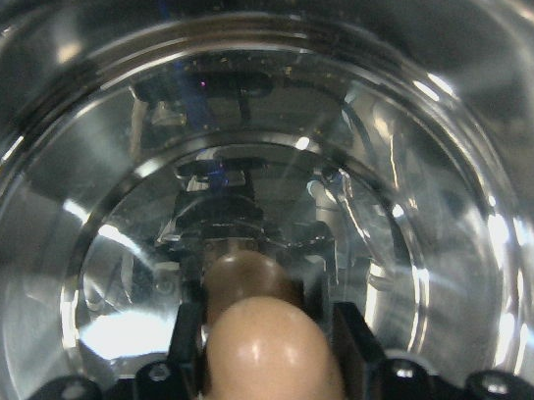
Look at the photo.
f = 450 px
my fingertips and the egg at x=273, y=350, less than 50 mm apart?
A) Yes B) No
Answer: A) Yes
